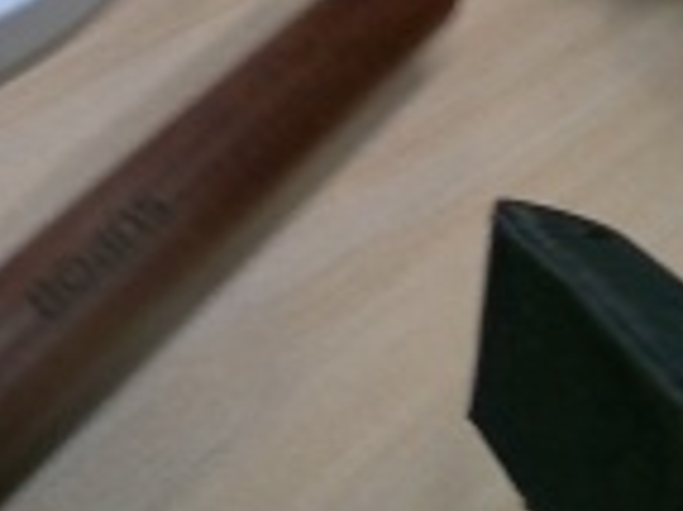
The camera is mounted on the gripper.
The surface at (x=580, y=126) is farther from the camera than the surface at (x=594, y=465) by ten centimetres.
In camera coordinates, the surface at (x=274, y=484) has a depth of thirteen centimetres.
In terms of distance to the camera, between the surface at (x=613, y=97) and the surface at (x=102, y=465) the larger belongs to the surface at (x=613, y=97).
